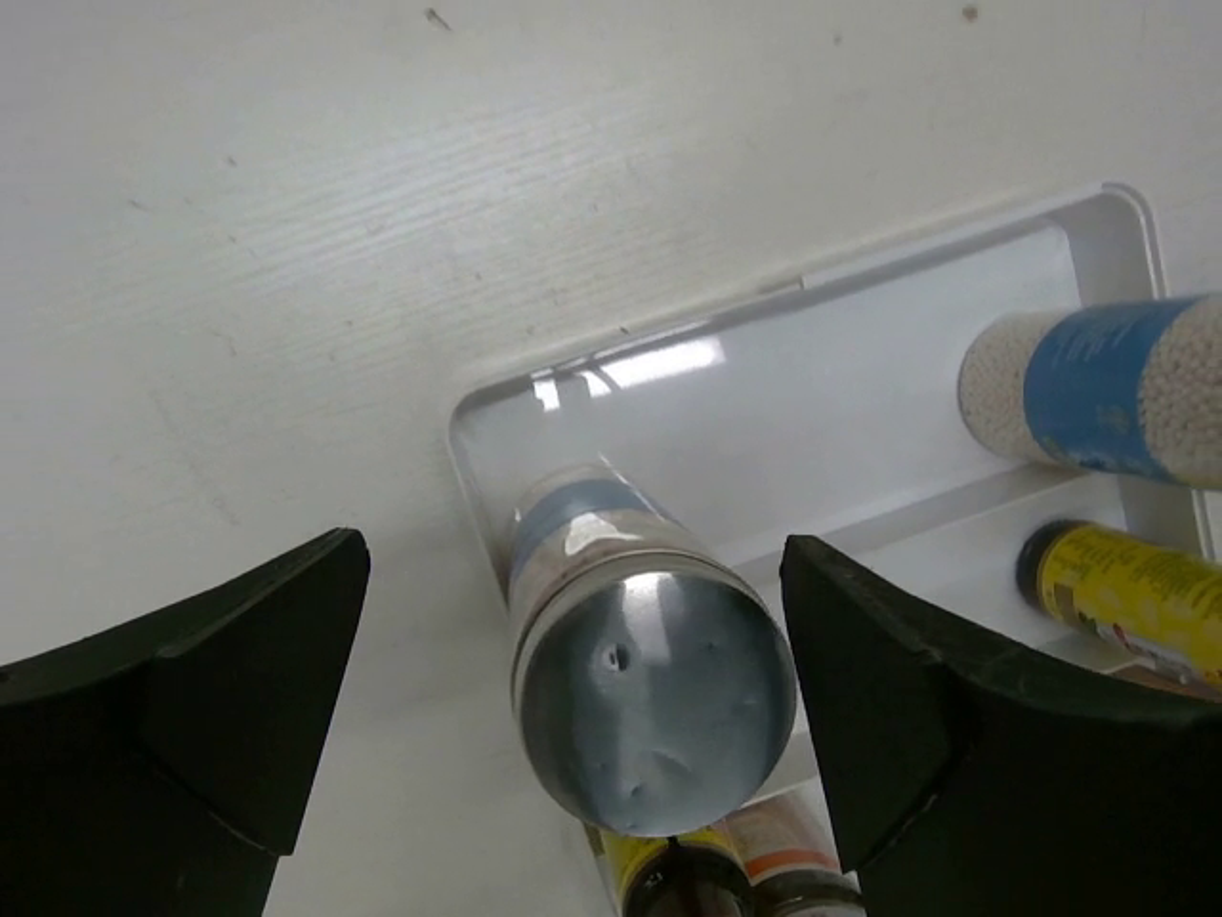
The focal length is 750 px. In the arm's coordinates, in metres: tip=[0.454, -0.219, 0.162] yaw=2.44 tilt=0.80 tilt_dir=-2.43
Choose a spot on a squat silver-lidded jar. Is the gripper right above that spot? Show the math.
Squat silver-lidded jar: pixel (655, 686)
Going straight down, the gripper lands at: (526, 474)
Error right in the picture ≈ 0.014 m
Error up in the picture ≈ -0.025 m
Picture right, in the arm's axes = (cos(yaw), sin(yaw)) = (cos(2.44), sin(2.44)) = (-0.764, 0.645)
Picture up, in the arm's axes = (-sin(yaw), cos(yaw)) = (-0.645, -0.764)
Move = error right · picture right + error up · picture up = 0.014 · (-0.764, 0.645) + (-0.025) · (-0.645, -0.764) = (0.005, 0.028) m
Goal = tip + move = (0.454, -0.219) + (0.005, 0.028) = (0.459, -0.191) m
Length of the move = √(0.005² + 0.028²) = 0.028 m
Lined up (within 0.02 m)? 0.028 ≥ 0.02, so no
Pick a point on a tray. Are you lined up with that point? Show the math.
Tray: pixel (770, 419)
Going straight down, the gripper lands at: (526, 474)
Error right in the picture ≈ 0.096 m
Error up in the picture ≈ 0.021 m
Picture right, in the arm's axes = (cos(yaw), sin(yaw)) = (cos(2.44), sin(2.44)) = (-0.764, 0.645)
Picture up, in the arm's axes = (-sin(yaw), cos(yaw)) = (-0.645, -0.764)
Move = error right · picture right + error up · picture up = 0.096 · (-0.764, 0.645) + 0.021 · (-0.645, -0.764) = (-0.087, 0.046) m
Goal = tip + move = (0.454, -0.219) + (-0.087, 0.046) = (0.367, -0.173) m
Length of the move = √((-0.087)² + 0.046²) = 0.098 m
Lined up (within 0.02 m)? 0.098 ≥ 0.02, so no
